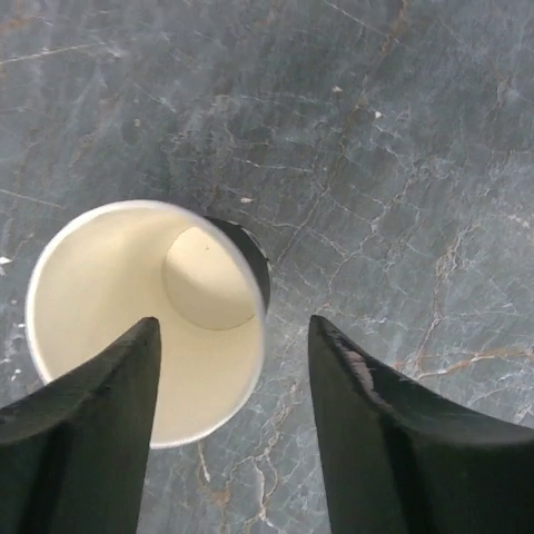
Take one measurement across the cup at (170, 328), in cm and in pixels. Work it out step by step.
Real size ≈ 8.7 cm
Opposite edges: (29, 285), (263, 357)
Size in pixels = √((263 - 29)² + (357 - 285)²) = 245 px
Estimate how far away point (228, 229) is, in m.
0.258
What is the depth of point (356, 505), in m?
0.086
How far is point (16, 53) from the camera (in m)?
0.276
